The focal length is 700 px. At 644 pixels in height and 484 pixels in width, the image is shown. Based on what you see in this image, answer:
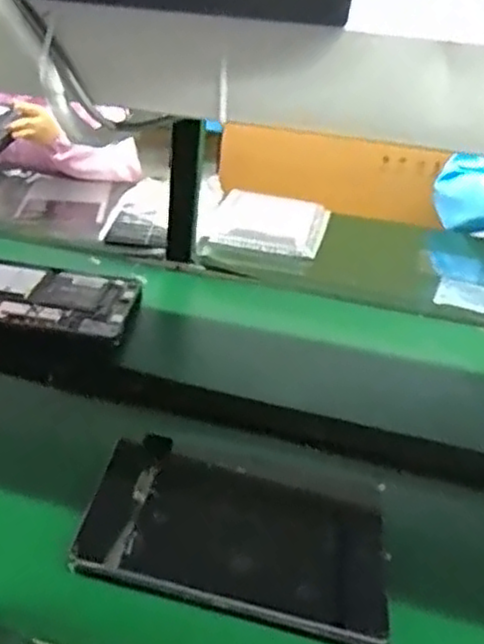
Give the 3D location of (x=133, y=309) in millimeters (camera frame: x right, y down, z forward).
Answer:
(-155, -20, 985)

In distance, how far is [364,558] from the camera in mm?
649

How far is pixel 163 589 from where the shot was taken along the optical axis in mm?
599

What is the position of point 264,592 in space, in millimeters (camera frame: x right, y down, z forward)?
(14, 210, 605)

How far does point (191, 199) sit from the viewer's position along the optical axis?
3.596ft

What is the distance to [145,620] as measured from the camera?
586 millimetres

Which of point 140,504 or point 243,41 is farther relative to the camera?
point 140,504

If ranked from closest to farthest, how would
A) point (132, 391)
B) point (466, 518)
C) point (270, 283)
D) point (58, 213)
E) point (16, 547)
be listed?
point (16, 547)
point (466, 518)
point (132, 391)
point (270, 283)
point (58, 213)

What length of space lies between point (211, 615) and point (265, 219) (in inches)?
32.18

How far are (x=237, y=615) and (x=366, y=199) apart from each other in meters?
1.336

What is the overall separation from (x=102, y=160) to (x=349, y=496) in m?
0.981

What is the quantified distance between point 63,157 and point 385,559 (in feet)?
3.494

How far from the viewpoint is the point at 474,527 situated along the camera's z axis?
73.8 cm

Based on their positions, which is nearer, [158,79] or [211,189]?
[158,79]

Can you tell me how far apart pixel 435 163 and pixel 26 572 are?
1.372 m

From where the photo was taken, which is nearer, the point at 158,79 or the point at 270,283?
the point at 158,79

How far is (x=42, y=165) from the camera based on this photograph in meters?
1.444

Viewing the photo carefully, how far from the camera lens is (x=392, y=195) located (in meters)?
1.752

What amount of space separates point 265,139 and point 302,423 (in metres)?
1.086

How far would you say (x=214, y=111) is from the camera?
33.1cm

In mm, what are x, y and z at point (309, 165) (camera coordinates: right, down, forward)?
(165, -395, 1739)

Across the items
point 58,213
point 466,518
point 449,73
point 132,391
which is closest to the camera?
point 449,73

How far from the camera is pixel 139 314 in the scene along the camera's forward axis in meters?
0.992
